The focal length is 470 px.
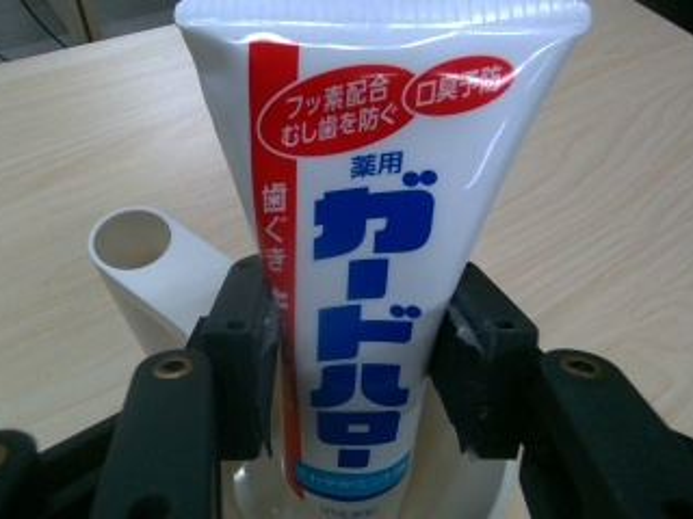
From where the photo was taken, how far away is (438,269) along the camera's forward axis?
0.077 m

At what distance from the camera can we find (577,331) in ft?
0.805

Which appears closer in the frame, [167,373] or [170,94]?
[167,373]

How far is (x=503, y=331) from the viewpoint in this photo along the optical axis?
74 millimetres

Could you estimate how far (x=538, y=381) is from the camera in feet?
0.241

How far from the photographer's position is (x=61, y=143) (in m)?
0.254

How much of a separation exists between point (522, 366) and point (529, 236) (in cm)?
21.6

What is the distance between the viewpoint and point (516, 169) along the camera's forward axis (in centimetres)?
30.5

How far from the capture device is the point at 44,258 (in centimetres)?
21.4

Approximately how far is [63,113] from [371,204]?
273 millimetres

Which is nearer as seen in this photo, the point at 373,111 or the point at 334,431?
the point at 373,111

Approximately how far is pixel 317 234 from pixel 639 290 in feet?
0.839

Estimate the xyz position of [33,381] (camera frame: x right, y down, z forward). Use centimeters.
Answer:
(-13.0, 5.1, 18.4)

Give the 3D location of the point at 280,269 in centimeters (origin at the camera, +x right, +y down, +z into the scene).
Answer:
(-1.1, 0.2, 7.6)

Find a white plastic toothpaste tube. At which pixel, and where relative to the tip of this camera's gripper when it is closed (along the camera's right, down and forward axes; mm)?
(377, 217), offset (5, -14, -43)

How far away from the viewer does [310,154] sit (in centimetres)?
6.5

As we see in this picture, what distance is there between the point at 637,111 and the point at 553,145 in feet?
0.298

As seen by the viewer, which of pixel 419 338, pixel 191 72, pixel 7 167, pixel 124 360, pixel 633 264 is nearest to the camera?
pixel 419 338
